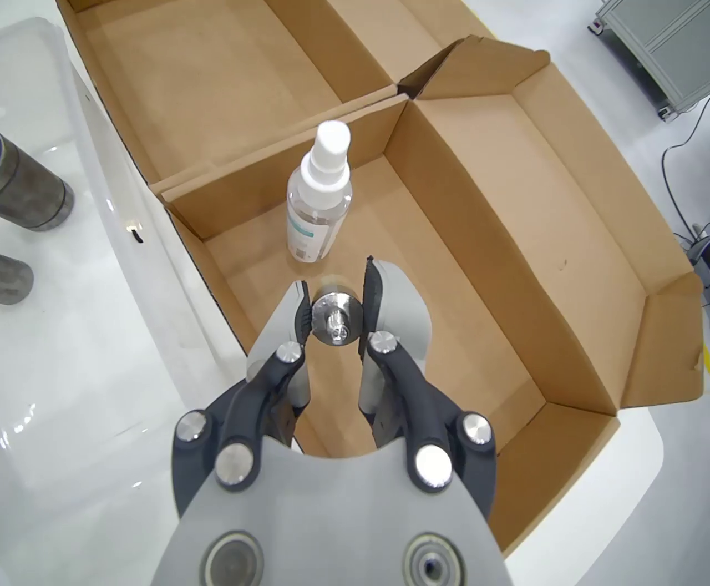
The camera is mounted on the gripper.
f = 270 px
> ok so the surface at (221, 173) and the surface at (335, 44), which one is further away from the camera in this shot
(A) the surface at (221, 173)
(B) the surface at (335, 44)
B
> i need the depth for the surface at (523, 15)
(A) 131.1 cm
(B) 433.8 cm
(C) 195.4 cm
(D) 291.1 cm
A
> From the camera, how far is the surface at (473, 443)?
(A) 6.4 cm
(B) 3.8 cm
A
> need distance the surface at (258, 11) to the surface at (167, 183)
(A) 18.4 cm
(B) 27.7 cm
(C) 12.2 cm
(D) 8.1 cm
B
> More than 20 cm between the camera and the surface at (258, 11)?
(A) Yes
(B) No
A
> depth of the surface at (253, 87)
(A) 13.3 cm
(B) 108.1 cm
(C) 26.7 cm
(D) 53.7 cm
C
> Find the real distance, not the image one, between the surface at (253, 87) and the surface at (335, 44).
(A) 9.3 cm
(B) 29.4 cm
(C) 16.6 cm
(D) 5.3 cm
A
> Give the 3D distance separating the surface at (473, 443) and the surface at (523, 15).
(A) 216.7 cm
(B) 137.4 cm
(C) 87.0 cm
A
